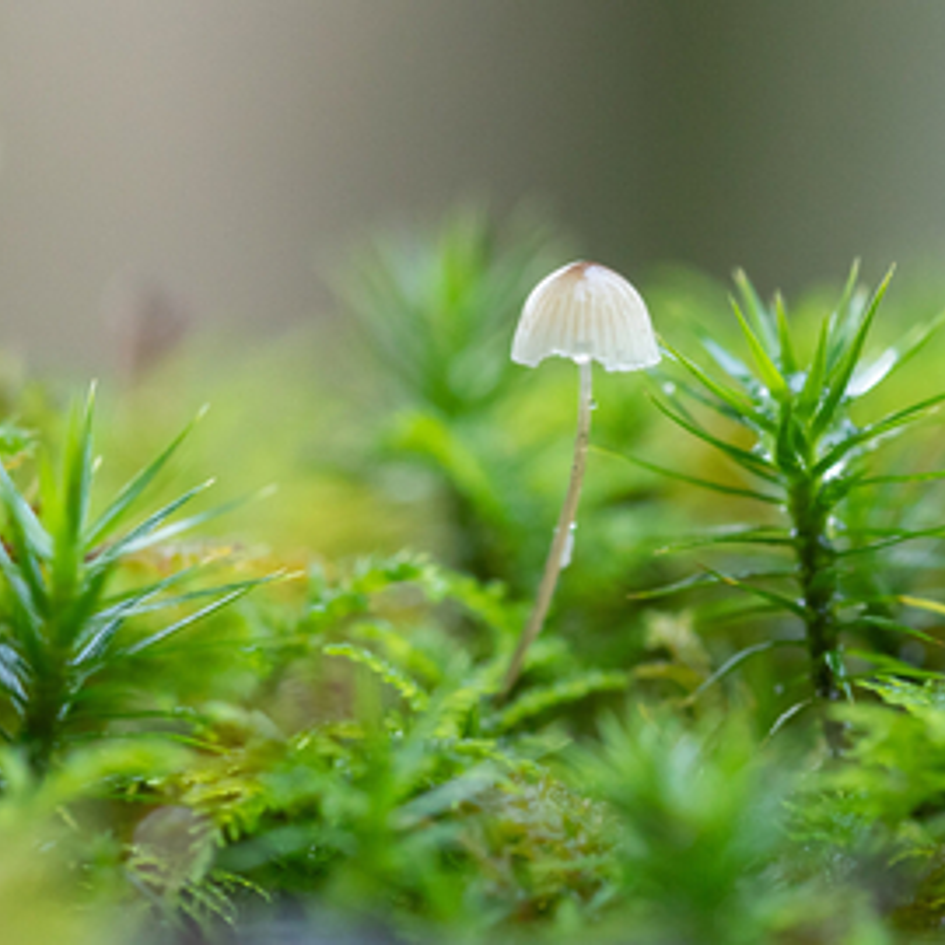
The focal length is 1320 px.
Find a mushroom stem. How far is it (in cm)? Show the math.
Position in the image: (561, 533)
Edge pixels: (505, 694), (589, 358)
Size in the image = √((589 - 505)² + (694 - 358)²) = 346 px
True size ≈ 2.3 cm
Depth = focal length · true size / size in the image = 1320 · 2.3 / 346 = 8.8 cm
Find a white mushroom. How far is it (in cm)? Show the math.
Position in the image: (579, 337)
Edge pixels: (509, 691), (596, 264)
Size in the image = √((596 - 509)² + (691 - 264)²) = 436 px
True size ≈ 2.7 cm
Depth = focal length · true size / size in the image = 1320 · 2.7 / 436 = 8.2 cm
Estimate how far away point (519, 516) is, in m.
0.12
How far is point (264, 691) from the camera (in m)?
0.10
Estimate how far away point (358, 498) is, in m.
0.13
